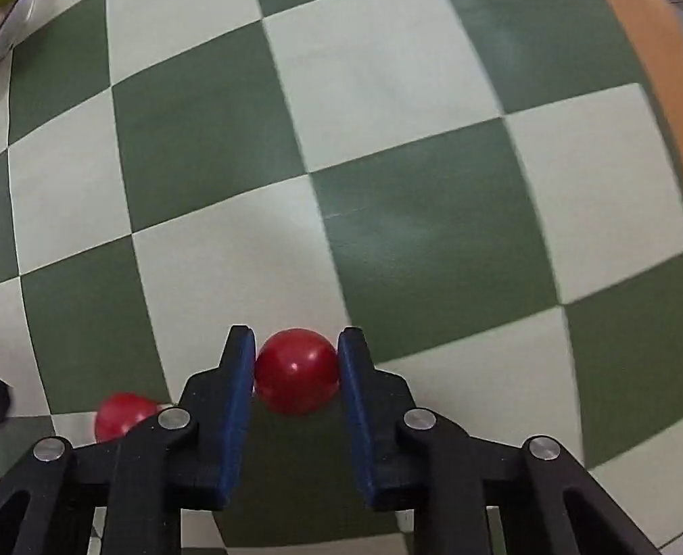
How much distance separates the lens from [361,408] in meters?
0.085

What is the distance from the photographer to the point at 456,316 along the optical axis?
14.7 centimetres

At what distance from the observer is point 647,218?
13.7cm

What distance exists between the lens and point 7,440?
0.173 metres

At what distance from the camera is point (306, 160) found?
0.152 metres

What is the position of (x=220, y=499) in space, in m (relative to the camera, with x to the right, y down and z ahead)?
(-0.020, 0.040, 0.064)

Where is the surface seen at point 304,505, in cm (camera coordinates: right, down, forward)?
(-1.3, 9.5, 15.4)

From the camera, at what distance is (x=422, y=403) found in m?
0.149

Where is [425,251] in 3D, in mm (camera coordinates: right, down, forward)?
(30, -9, 148)

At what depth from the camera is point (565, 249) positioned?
0.466 ft

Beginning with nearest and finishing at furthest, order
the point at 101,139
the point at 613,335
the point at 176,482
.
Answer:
the point at 176,482 < the point at 613,335 < the point at 101,139

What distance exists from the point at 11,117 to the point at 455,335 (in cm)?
25.5

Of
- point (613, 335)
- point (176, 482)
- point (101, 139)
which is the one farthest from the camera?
point (101, 139)

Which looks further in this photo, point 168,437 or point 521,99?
point 521,99

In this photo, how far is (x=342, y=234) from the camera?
151mm

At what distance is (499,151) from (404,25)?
64 mm

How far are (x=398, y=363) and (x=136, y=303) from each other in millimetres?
109

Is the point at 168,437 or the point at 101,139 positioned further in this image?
the point at 101,139

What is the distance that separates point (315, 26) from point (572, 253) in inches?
5.40

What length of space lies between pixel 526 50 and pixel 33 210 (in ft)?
0.797

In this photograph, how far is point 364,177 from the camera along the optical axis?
0.150 m

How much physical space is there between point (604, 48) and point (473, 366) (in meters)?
0.147
